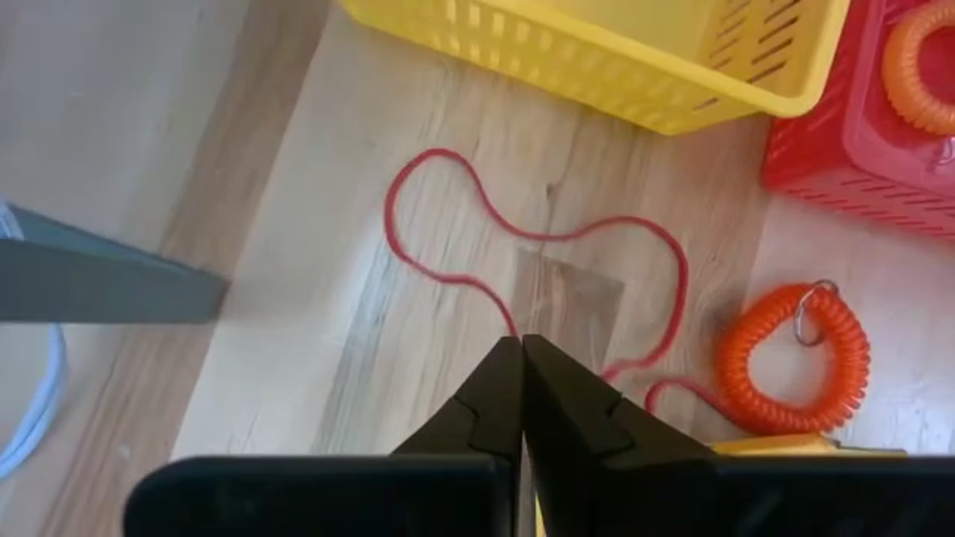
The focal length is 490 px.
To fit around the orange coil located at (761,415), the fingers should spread 0.052 m.
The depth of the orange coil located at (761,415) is 0.164 m.
